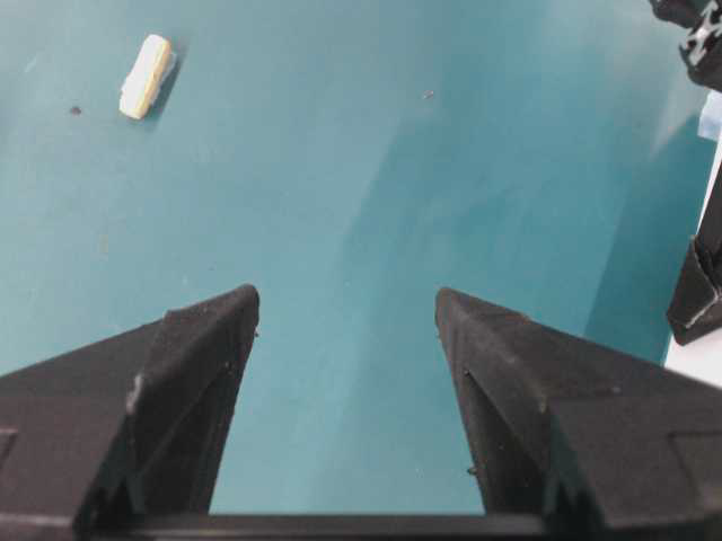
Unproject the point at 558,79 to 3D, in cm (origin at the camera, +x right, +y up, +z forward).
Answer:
(6.4, 6.4, 23.3)

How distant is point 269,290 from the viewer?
21.4 centimetres

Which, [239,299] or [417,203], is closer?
[239,299]

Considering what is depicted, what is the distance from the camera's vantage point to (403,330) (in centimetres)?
21.9

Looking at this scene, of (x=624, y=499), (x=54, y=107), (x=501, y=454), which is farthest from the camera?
(x=54, y=107)

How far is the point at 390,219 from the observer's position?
0.221 metres

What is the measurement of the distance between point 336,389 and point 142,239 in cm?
7.1

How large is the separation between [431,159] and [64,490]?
0.173 metres

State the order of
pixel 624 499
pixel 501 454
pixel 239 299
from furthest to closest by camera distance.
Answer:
pixel 239 299, pixel 501 454, pixel 624 499

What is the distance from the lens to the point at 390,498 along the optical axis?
0.704ft

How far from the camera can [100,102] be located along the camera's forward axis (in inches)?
8.27

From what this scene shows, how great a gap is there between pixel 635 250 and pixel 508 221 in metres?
0.042

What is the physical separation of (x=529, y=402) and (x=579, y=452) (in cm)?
1.5

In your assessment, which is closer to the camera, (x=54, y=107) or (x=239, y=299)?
(x=239, y=299)

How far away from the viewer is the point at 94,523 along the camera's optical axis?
6.9 cm

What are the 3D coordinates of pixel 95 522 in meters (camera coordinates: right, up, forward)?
(-0.025, -0.023, 0.069)

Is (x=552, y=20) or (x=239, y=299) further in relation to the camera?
(x=552, y=20)

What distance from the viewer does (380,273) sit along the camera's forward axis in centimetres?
21.9

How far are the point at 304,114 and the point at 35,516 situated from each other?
170 mm

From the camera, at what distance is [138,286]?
20.9 centimetres

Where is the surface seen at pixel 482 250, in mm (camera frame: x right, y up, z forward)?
(38, 9, 224)

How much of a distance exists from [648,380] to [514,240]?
5.49 inches

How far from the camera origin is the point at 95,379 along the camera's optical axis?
87 millimetres
